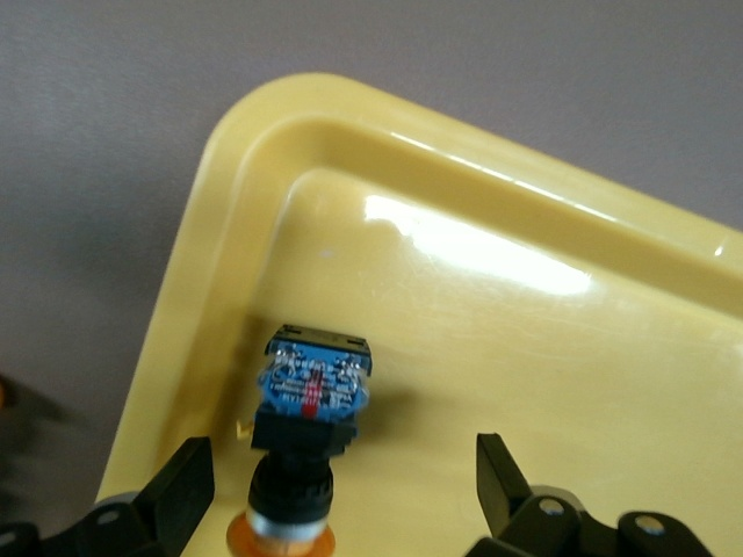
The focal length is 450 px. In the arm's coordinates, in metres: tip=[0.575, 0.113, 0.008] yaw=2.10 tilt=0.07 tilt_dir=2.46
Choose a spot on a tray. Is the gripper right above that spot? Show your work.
Tray: pixel (535, 302)
Where the gripper would land: (344, 443)
Gap right in the picture ≈ 0.076 m
Gap up in the picture ≈ 0.048 m
Picture right, in the arm's axes = (cos(yaw), sin(yaw)) = (cos(2.10), sin(2.10)) = (-0.505, 0.863)
Picture up, in the arm's axes = (-sin(yaw), cos(yaw)) = (-0.863, -0.505)
Move = gap right × picture right + gap up × picture up = 0.076 × (-0.505, 0.863) + 0.048 × (-0.863, -0.505) = (-0.080, 0.041) m
Target = tip + move = (0.575, 0.113) + (-0.080, 0.041) = (0.495, 0.154) m
Distance to move = √((-0.080)² + 0.041²) = 0.090 m
Lined up (within 0.02 m)? 0.090 ≥ 0.02, so no
